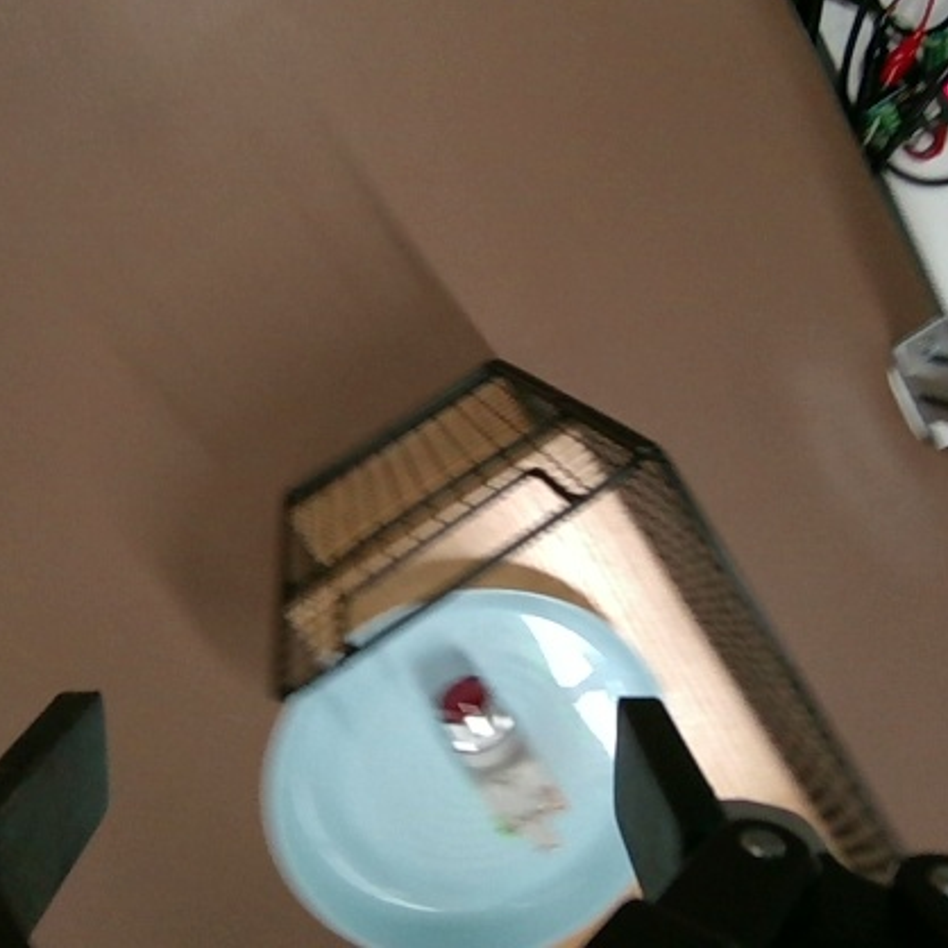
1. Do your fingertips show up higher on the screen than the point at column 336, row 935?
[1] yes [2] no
1
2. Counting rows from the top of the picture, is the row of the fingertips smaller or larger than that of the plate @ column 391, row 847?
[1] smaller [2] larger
1
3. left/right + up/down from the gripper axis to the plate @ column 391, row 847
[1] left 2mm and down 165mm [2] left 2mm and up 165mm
1
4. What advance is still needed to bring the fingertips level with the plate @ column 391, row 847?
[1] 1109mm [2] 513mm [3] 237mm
3
